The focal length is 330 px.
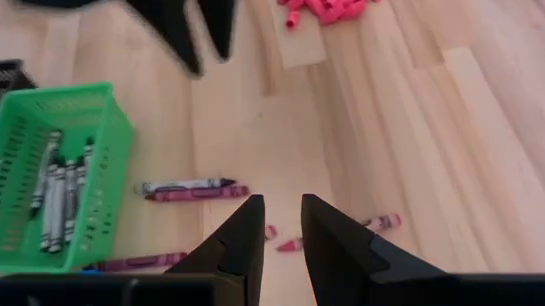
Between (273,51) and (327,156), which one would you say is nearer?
(327,156)

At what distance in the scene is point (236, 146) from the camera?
0.286 metres

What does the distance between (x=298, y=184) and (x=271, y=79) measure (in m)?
0.105

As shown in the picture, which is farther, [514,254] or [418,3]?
[418,3]

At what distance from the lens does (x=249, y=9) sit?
343 millimetres

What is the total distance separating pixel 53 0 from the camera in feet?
0.413

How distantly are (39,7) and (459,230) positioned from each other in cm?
27.9

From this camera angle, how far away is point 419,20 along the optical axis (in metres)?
0.305

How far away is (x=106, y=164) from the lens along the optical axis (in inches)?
10.04

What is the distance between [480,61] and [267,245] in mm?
235

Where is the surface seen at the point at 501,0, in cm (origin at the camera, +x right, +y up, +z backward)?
(20.6, 13.7, -30.0)

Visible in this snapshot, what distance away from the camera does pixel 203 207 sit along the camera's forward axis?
270mm

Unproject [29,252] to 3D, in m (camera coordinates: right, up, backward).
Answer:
(-0.215, -0.088, -0.273)

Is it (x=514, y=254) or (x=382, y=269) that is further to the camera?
(x=514, y=254)

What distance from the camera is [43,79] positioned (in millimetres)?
354

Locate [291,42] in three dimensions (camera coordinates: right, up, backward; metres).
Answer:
(0.018, 0.108, -0.319)

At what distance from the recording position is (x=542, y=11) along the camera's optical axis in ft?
0.950

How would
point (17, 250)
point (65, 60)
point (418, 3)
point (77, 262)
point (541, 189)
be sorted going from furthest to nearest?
point (65, 60)
point (418, 3)
point (17, 250)
point (541, 189)
point (77, 262)

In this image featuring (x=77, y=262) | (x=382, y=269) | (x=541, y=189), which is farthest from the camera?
(x=541, y=189)

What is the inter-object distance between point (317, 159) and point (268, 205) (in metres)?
0.055

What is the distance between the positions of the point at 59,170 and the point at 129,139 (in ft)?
0.235

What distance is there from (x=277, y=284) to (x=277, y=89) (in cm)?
16.7

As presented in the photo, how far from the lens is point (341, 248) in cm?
7.6
